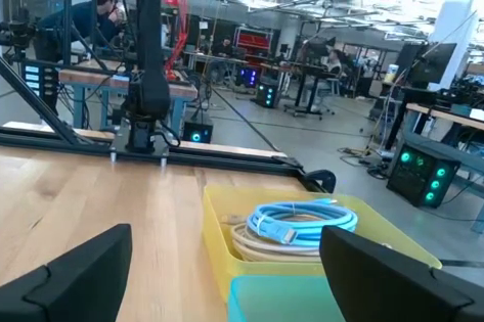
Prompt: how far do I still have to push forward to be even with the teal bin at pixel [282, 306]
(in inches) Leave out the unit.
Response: 6.3

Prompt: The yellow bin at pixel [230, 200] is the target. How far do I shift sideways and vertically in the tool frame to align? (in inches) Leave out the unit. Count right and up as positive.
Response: (1.4, -5.7)

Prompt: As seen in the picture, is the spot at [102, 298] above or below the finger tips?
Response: below

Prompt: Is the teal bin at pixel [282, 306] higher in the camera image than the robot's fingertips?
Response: no

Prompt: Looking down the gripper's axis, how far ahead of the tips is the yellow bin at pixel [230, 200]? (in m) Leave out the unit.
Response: 0.364

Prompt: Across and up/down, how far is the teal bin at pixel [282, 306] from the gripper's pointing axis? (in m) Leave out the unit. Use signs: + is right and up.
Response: (0.069, -0.165)

